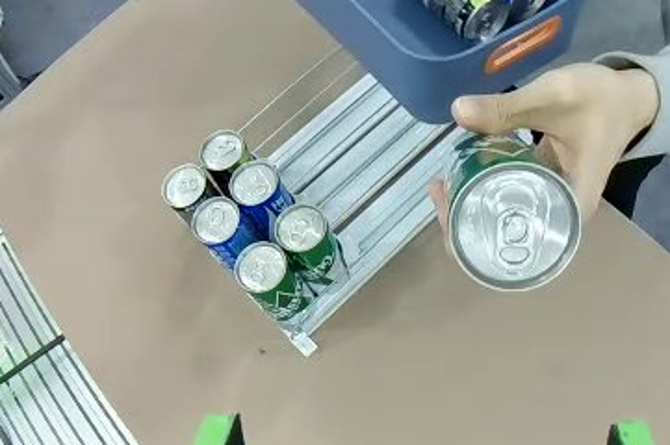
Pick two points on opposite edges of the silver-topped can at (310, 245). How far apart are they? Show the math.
True span ≈ 4.7 cm
Edges: (292, 259), (331, 231)
Span in pixels = sqrt((331 - 292)^2 + (259 - 231)^2) = 48 px
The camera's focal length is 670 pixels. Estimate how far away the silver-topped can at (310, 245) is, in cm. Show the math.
Depth = focal length * true span / span in pixels = 670 * 4.7 / 48 = 65.6 cm
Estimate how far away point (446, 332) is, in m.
0.732
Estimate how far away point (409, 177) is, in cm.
80.2
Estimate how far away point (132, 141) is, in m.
0.876
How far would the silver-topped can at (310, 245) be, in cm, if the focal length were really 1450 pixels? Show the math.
Depth = focal length * true span / span in pixels = 1450 * 4.7 / 48 = 142.0 cm
